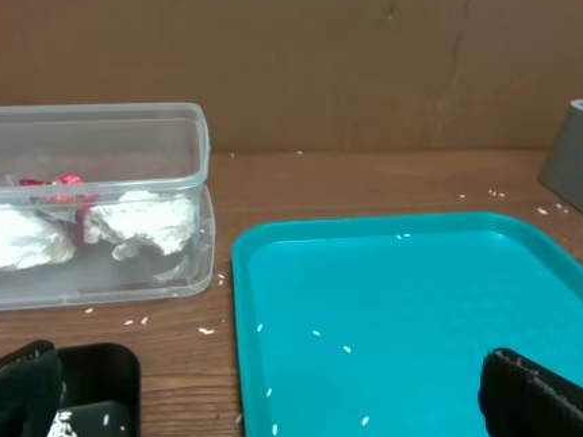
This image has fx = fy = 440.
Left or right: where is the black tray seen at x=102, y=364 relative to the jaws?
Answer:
left
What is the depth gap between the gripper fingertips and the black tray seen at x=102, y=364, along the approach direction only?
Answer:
about 4.7 in
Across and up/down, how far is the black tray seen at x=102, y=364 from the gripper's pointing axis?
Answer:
left 3.9 in and down 4.8 in
